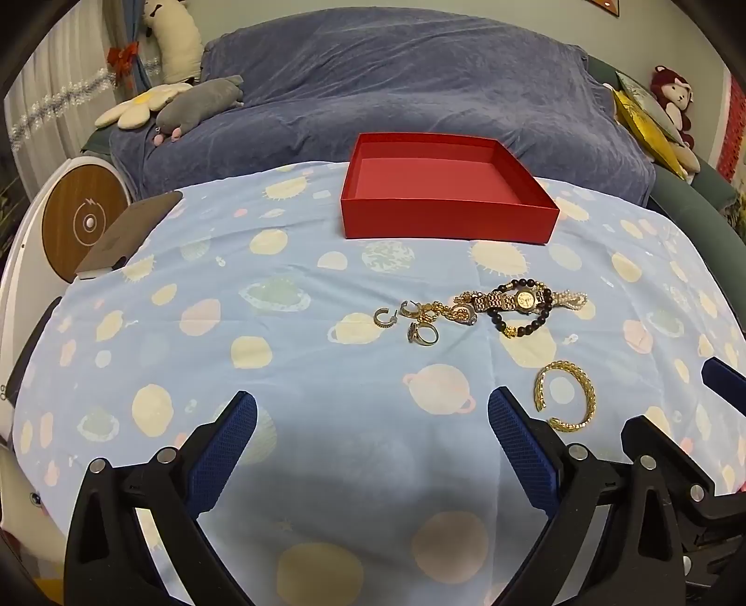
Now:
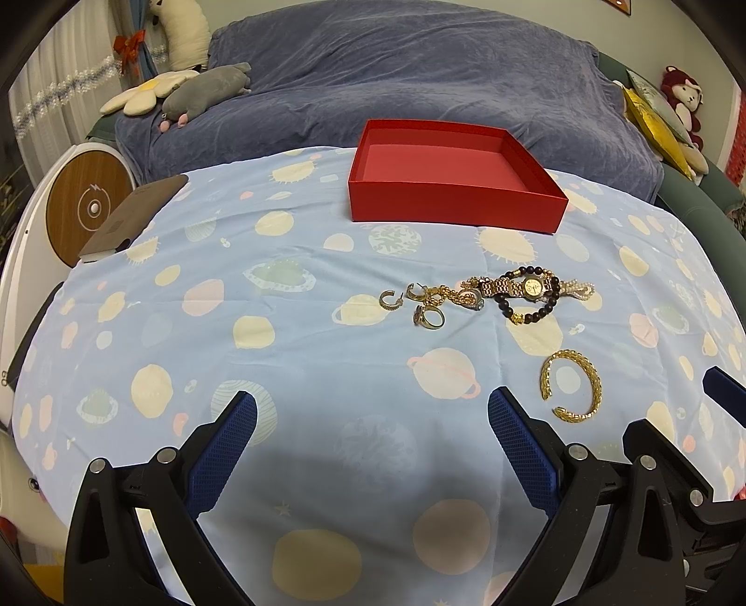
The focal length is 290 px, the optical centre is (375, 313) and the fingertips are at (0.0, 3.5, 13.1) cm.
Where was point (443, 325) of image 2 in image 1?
[437, 341]
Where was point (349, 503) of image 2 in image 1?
[350, 517]
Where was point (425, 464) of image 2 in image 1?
[422, 479]
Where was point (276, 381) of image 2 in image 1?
[274, 400]
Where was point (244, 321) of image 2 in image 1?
[241, 341]
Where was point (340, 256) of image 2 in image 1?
[334, 274]
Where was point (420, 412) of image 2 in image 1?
[416, 428]
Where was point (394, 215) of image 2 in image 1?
[387, 231]
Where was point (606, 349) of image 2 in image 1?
[600, 358]
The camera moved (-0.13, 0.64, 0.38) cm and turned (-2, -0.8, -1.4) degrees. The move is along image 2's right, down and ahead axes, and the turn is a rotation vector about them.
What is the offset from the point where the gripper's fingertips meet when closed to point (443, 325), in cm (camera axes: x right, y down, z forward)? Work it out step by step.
Match in image 1: (437, 341)
Lens distortion: small
With the camera's turn undone = (437, 341) rotated by (2, 0.8, 1.4) degrees = (440, 332)
Parallax in y = 332 - 325 = 7 px, too small to triangulate
Depth ~ 21.5 cm
Right of the camera ~ 5.2 cm
Down from the camera ~ 0.9 cm
Offset = (right, down, depth) - fingertips = (5.2, 0.9, 21.5) - (0.0, 3.5, 13.1) = (5.2, -2.6, 8.4) cm
Between the fingers? no
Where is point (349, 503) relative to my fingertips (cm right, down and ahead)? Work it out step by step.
Match in image 1: (350, 517)
Lens distortion: too large to triangulate
Depth ~ 14.0 cm
Right of the camera ~ -1.4 cm
Down from the camera ~ 10.9 cm
Offset = (right, down, depth) - fingertips = (-1.4, 10.9, 14.0) - (0.0, 3.5, 13.1) = (-1.4, 7.4, 0.9) cm
Between the fingers? no
